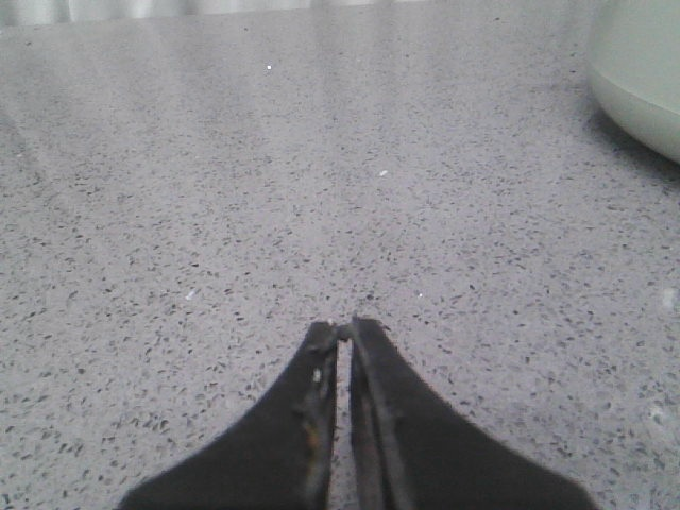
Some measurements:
Operator: Say whether the spot at pixel x=18, y=222 is located less than 17 cm from the camera that shot this.
A) No B) Yes
Robot: A
Operator: Say whether the spot at pixel x=464, y=279 is located less than 30 cm from the camera that shot this.
A) Yes B) No
Robot: A
Operator: Say whether the spot at pixel x=566, y=432 is located less than 7 cm from the camera that shot this.
A) No B) Yes
Robot: A
Operator: Say whether the spot at pixel x=157, y=22 is located less than 30 cm from the camera that shot this.
A) No B) Yes
Robot: A
Operator: Say whether the spot at pixel x=649, y=329 is located less than 10 cm from the camera that shot this.
A) No B) Yes
Robot: A
Operator: Say whether the spot at pixel x=191, y=240 is located less than 40 cm from the camera that shot this.
A) Yes B) No
Robot: A
Operator: From the camera, how far is the spot at pixel x=269, y=376?
A) 5.1 cm B) 17.0 cm C) 9.3 cm D) 2.8 cm
Robot: B
